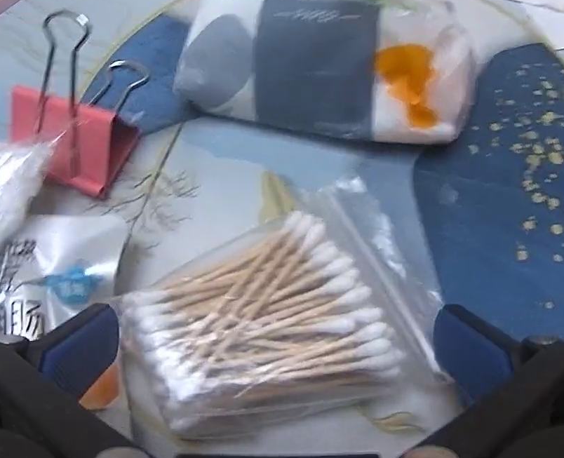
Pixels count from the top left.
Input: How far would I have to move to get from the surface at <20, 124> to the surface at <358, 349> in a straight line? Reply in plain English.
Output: The Euclidean distance from the surface at <20, 124> to the surface at <358, 349> measures 15.0 centimeters.
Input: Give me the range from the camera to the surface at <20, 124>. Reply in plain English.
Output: As far as I can tell, the surface at <20, 124> is 18.5 centimeters from the camera.
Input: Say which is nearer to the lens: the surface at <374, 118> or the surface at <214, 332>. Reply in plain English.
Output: Out of the surface at <374, 118> and the surface at <214, 332>, closest to the camera is the surface at <214, 332>.
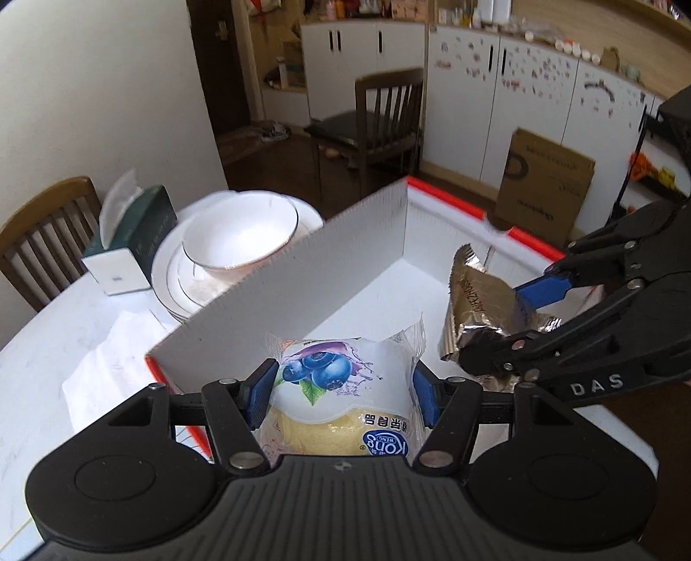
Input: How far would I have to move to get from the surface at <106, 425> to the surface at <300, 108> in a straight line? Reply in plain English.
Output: The Euclidean distance from the surface at <106, 425> to the surface at <300, 108> measures 270.2 centimeters.
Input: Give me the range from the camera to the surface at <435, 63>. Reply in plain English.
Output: As far as I can tell, the surface at <435, 63> is 139.2 centimeters from the camera.
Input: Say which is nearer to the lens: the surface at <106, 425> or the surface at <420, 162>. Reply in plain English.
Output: Out of the surface at <106, 425> and the surface at <420, 162>, closest to the camera is the surface at <106, 425>.
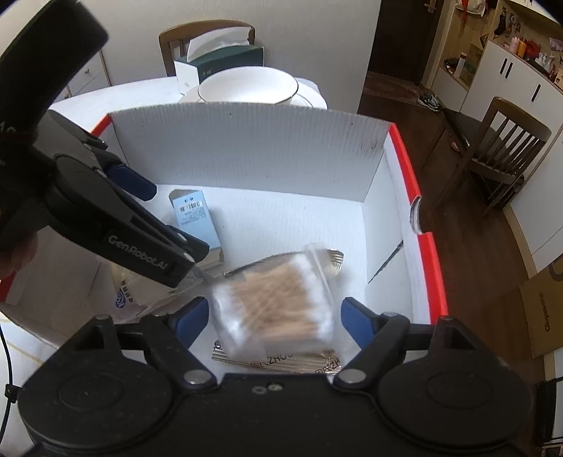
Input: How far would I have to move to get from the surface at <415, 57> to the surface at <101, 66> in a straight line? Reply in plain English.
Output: The Euclidean distance from the surface at <415, 57> to the surface at <101, 66> measures 276.8 centimeters.
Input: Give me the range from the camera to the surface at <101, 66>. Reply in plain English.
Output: As far as I can tell, the surface at <101, 66> is 86.9 centimeters from the camera.
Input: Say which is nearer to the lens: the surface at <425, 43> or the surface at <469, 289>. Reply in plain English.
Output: Out of the surface at <425, 43> and the surface at <469, 289>, closest to the camera is the surface at <469, 289>.
